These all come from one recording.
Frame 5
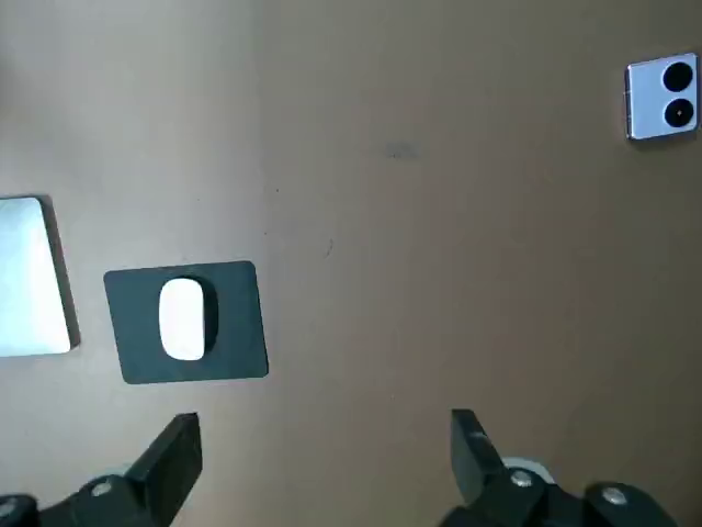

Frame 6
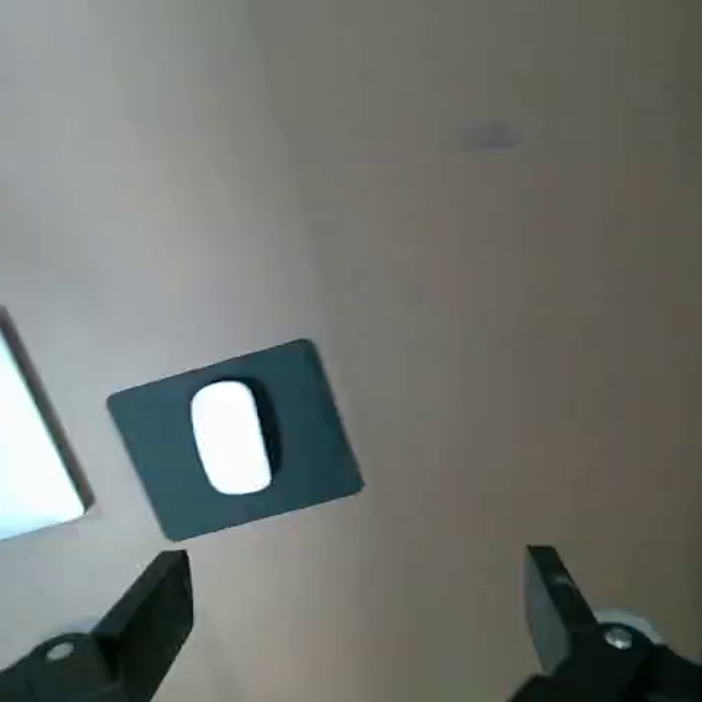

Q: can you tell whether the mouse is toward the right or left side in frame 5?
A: Left.
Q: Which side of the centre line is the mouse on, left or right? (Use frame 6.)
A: Left.
